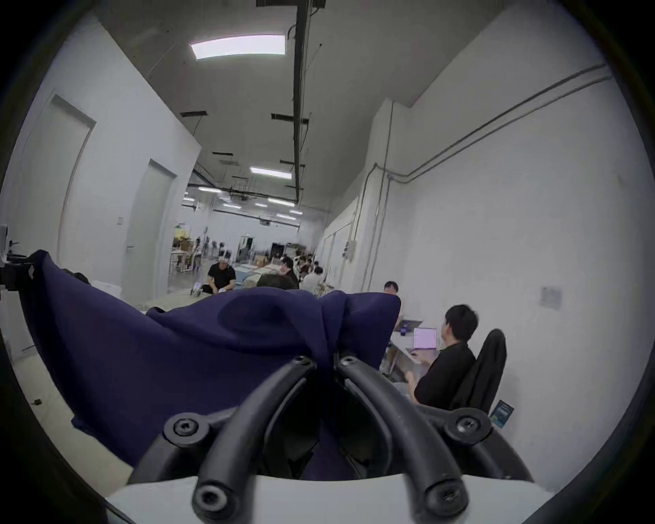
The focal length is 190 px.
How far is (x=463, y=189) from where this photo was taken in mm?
1773

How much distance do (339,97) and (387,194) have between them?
2654mm

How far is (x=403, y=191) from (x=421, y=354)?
9.023 feet

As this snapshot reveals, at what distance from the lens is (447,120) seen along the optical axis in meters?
2.013

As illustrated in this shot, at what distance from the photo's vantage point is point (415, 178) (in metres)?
2.852

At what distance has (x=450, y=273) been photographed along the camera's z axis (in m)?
1.830

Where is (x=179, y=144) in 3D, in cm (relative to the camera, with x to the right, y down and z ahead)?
(-270.7, -216.4, 241.0)

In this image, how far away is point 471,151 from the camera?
1619mm

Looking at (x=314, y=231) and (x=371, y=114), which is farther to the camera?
(x=314, y=231)

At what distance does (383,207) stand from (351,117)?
2652 millimetres

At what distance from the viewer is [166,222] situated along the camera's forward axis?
9.447 ft

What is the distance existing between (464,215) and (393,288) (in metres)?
1.527

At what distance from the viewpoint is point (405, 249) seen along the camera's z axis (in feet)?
9.348

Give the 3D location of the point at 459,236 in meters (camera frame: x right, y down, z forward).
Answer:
(1.428, -0.282, 1.780)

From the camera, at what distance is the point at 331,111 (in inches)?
153.73

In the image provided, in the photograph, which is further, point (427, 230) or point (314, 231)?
point (314, 231)

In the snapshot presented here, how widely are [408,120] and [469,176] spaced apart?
262.3 cm

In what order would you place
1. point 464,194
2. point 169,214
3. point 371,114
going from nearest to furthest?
point 464,194 → point 169,214 → point 371,114

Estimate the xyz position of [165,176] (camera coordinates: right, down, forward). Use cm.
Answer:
(-287.1, -151.8, 241.4)

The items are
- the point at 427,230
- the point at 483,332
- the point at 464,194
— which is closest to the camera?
the point at 483,332

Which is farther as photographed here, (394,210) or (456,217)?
(394,210)

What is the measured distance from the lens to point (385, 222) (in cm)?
353.9

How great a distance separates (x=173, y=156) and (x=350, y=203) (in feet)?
12.332
